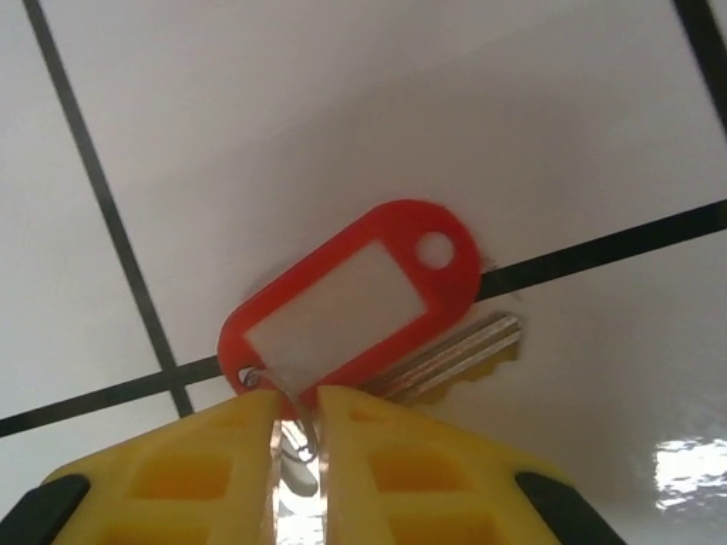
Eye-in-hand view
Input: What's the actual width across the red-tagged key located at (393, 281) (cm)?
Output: 2.3 cm.
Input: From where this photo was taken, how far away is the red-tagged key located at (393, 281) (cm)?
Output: 9.3 cm.
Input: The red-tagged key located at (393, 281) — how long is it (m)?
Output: 0.050 m.
